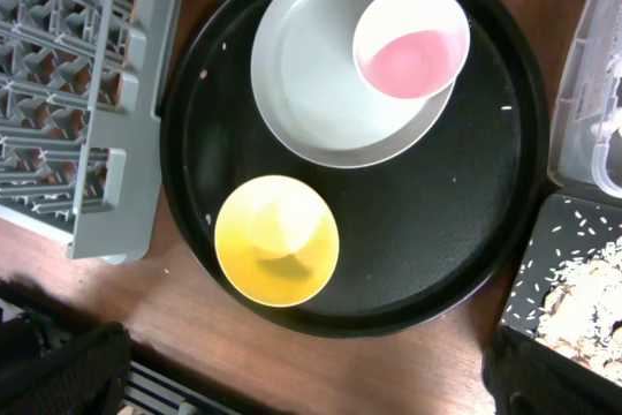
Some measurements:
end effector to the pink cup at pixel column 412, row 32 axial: 8.6 inches
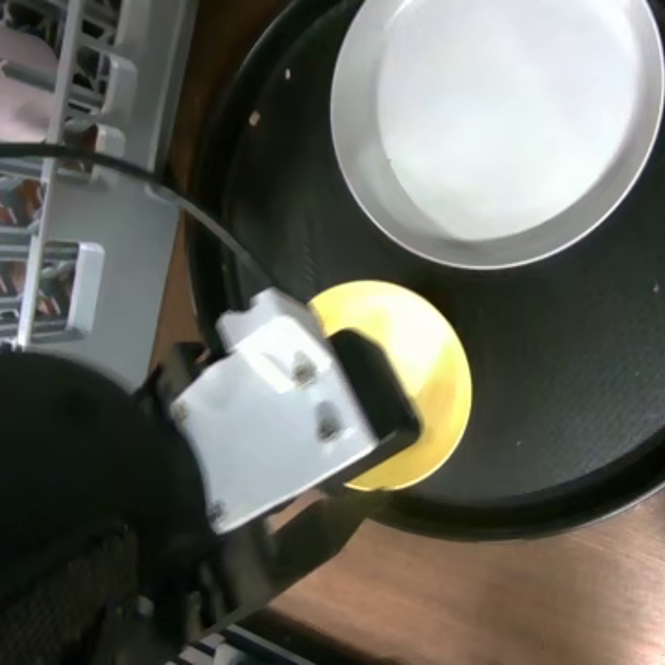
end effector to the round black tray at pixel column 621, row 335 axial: 9.6 inches
